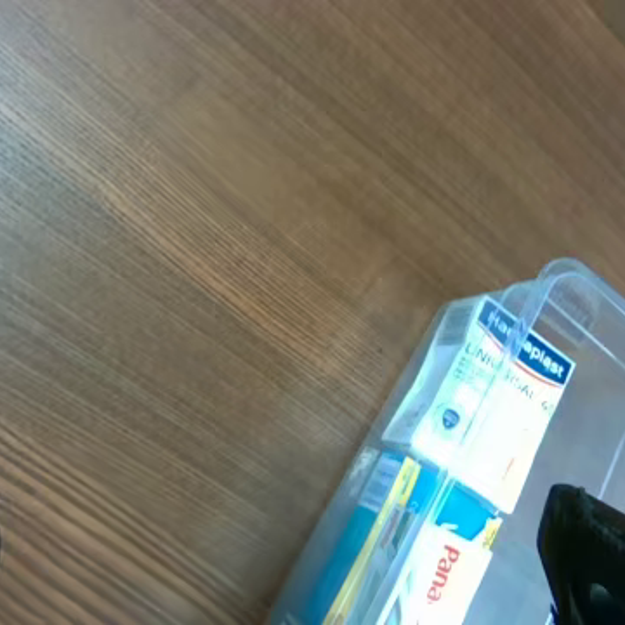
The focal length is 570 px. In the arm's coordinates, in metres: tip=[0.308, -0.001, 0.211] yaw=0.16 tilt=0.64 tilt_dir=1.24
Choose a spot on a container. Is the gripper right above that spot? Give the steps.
Container: at (620, 427)
Where the gripper would land: (130, 414)
Gap right in the image ≈ 0.299 m
Gap up in the image ≈ -0.011 m
Image right, in the arm's axes = (cos(yaw), sin(yaw)) = (cos(0.16), sin(0.16)) = (0.987, 0.159)
Image up, in the arm's axes = (-sin(yaw), cos(yaw)) = (-0.159, 0.987)
Move = gap right × image right + gap up × image up = 0.299 × (0.987, 0.159) + (-0.011) × (-0.159, 0.987) = (0.297, 0.037) m
Goal = tip + move = (0.308, -0.001) + (0.297, 0.037) = (0.605, 0.036) m
Distance to move = √(0.297² + 0.037²) = 0.299 m
Lined up (within 0.02 m)? 0.299 ≥ 0.02, so no
